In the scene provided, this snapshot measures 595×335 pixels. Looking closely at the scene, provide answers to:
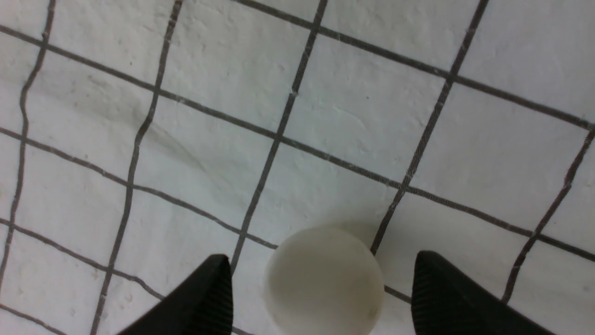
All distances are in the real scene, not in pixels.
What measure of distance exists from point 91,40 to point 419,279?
0.466 feet

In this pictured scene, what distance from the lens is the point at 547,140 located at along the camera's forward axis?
139 millimetres

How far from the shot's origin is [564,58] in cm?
13.4

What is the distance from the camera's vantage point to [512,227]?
145 millimetres

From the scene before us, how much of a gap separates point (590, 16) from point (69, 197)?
198 mm

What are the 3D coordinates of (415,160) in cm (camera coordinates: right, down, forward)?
(4.1, -0.4, 14.6)

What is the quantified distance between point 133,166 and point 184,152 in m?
0.022

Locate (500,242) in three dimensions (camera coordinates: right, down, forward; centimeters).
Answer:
(7.1, 2.5, 14.7)

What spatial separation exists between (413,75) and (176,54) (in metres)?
0.084

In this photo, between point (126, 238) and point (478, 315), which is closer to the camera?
point (478, 315)

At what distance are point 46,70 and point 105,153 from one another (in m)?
0.040

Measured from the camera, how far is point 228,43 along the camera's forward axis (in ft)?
0.490

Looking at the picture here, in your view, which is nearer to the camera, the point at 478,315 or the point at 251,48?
the point at 478,315

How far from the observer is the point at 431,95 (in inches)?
5.59

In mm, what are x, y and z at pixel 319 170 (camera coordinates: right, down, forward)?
(8, 0, 152)

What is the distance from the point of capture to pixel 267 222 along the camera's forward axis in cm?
15.9

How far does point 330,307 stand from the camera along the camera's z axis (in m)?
0.128

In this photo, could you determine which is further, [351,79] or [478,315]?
[351,79]

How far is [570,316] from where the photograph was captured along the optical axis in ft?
0.490

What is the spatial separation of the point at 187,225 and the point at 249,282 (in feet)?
0.108

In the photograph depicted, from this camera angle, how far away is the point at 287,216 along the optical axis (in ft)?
0.515
